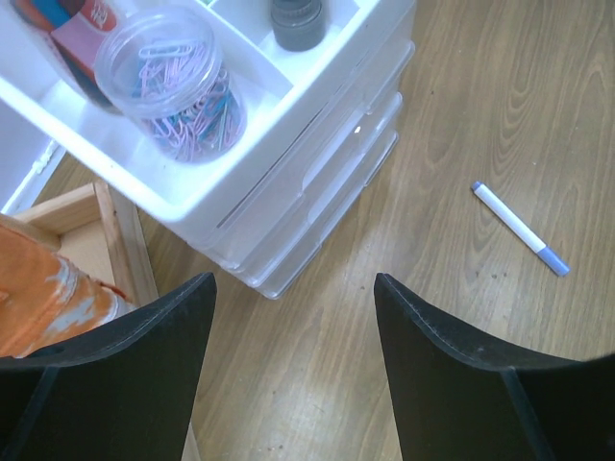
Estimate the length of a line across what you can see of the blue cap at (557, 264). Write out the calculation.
Actual size ≈ 3.1 cm
Opposite edges: (542, 249), (566, 274)
Size in pixels = √((566 − 542)² + (274 − 249)²) = 35 px
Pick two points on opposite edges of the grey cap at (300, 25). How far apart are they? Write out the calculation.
Actual size ≈ 3.1 cm
Opposite edges: (272, 25), (324, 25)
Size in pixels = 324 − 272 = 52 px
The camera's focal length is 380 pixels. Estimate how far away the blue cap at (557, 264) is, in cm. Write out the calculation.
Distance from the camera = focal length × actual size ÷ size in pixels = 380 × 3.1 ÷ 35 = 33.7 cm
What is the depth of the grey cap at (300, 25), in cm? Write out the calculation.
Distance from the camera = focal length × actual size ÷ size in pixels = 380 × 3.1 ÷ 52 = 22.7 cm
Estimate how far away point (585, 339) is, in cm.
34.5
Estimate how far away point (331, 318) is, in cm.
38.0
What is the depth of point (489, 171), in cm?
40.8
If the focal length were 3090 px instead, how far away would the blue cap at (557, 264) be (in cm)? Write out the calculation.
Distance from the camera = focal length × actual size ÷ size in pixels = 3090 × 3.1 ÷ 35 = 273.7 cm
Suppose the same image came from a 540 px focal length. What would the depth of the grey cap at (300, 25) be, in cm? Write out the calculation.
Distance from the camera = focal length × actual size ÷ size in pixels = 540 × 3.1 ÷ 52 = 32.2 cm
